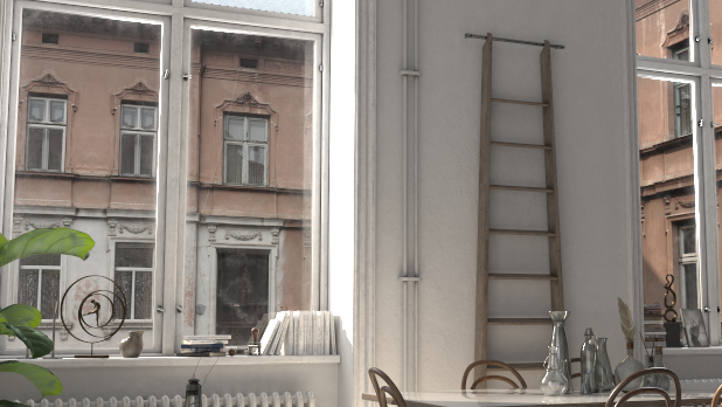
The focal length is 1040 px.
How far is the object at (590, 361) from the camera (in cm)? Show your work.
Opposite edges: (589, 328), (590, 394)
Actual size ≈ 31.2 cm
Apparent size = √((590 − 589)² + (394 − 328)²) = 66 px
Depth = focal length × actual size ÷ apparent size = 1040 × 31.2 ÷ 66 = 491.6 cm
